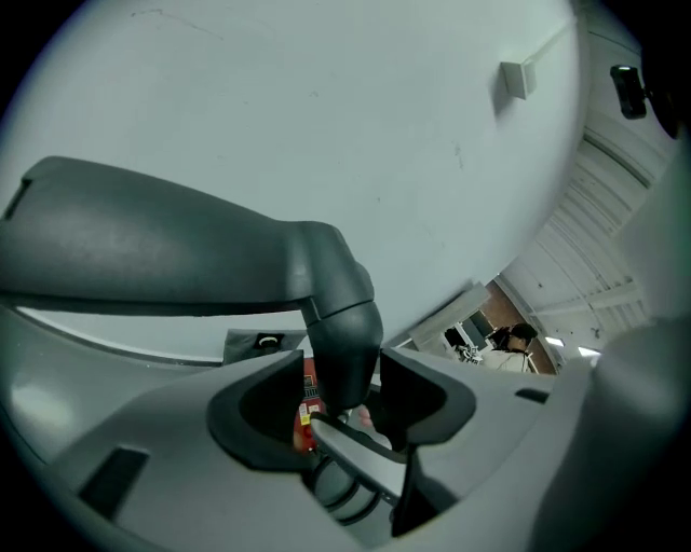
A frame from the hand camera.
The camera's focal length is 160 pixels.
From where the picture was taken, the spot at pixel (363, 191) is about 10 inches away.
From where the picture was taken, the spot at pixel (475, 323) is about 106 inches away.
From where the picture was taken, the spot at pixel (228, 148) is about 5 inches away.
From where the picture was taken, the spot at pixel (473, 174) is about 12 inches away.
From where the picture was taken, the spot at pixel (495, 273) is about 48 inches away.
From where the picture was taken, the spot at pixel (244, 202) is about 8 inches away.
